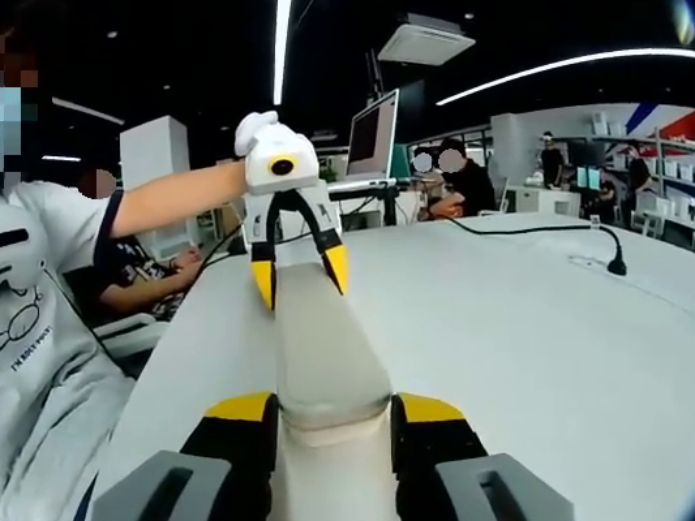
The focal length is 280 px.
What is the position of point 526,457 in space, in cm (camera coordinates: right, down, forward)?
(8.9, 9.5, 8.6)

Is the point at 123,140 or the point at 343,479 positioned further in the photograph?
the point at 123,140

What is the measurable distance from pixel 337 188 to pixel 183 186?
1.183 feet

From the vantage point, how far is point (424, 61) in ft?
9.52

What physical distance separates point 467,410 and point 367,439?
0.06 metres

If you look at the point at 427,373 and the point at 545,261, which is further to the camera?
the point at 545,261

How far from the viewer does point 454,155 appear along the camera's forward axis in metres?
2.25

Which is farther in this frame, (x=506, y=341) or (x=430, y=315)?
(x=430, y=315)

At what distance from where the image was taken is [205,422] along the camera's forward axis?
7.4 cm

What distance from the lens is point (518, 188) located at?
9.840 ft

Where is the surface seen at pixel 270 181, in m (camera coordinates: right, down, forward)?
(-0.074, -0.078, 0.253)

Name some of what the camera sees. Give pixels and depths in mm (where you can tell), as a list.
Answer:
- monitor (372, 136): 745 mm
- power cable (617, 266)

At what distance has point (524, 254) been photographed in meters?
0.40

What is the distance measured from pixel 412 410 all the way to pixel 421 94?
2.08 m

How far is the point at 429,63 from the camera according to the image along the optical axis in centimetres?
294.2

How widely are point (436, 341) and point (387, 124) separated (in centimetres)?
61.3

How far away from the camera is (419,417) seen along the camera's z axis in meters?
0.09

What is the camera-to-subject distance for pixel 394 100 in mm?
613
